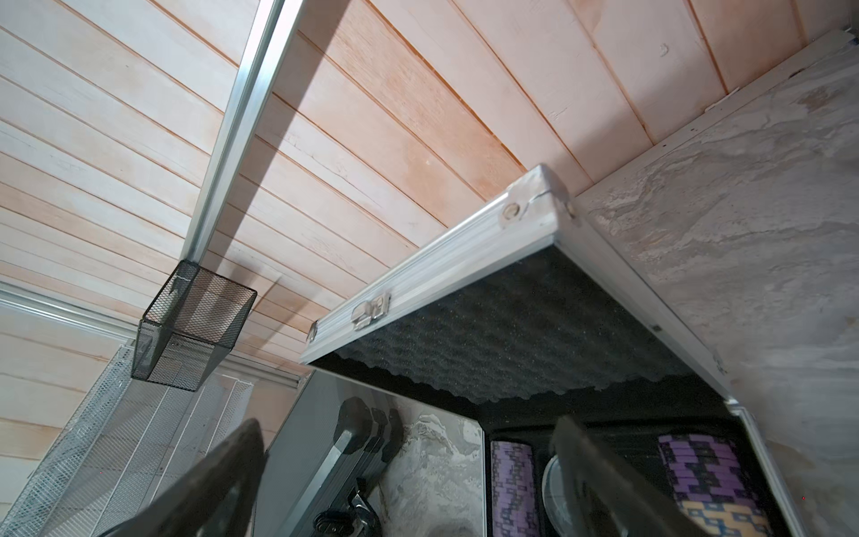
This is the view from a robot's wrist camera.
Q: whats the distance gripper tips -> the case at pixel column 514, row 327
Options: 60 mm | 103 mm
A: 103 mm
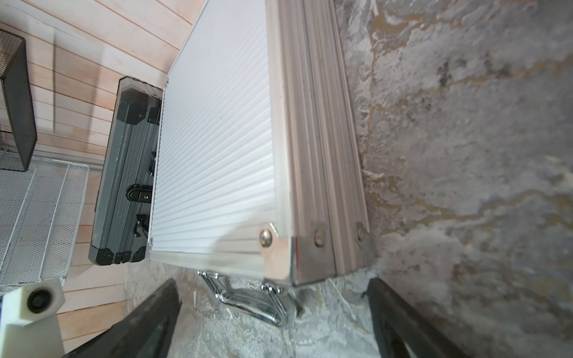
Q: whats the distance gripper tips -> the chrome handle
Options: 139 mm | 73 mm | 267 mm | 38 mm
A: 73 mm
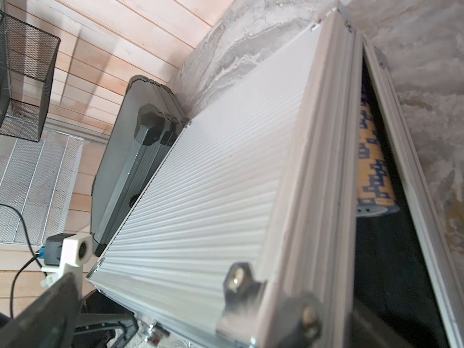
Q: whats the distance gripper tips -> the dark grey case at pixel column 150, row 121
Options: 307 mm | 437 mm | 215 mm
A: 307 mm
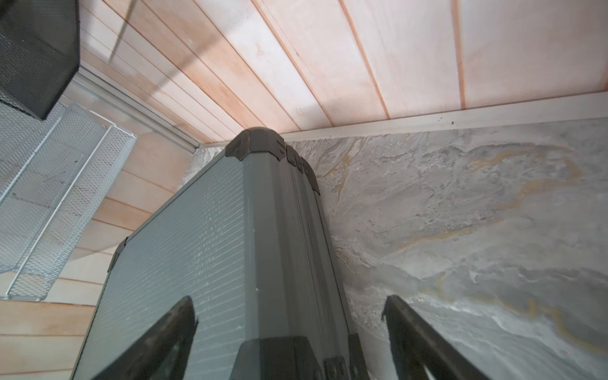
Q: whats the distance gripper tips -> the dark grey case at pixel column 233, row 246
Options: 12 mm | 27 mm | 59 mm | 6 mm
A: 59 mm
